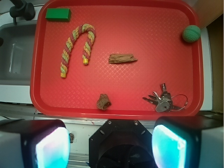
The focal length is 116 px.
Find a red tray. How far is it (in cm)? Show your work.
Location: (154, 39)
Opposite edges: (33, 59), (202, 59)
Span in the image = 202 - 33 = 169 px
Actual span ≈ 42.4 cm
Depth = focal length · actual span / span in the image = 116 · 42.4 / 169 = 29.1 cm
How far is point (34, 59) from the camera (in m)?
0.285
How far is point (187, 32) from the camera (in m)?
0.261
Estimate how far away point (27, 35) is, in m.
0.307
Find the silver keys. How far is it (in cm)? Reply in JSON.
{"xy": [161, 101], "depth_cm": 26.6}
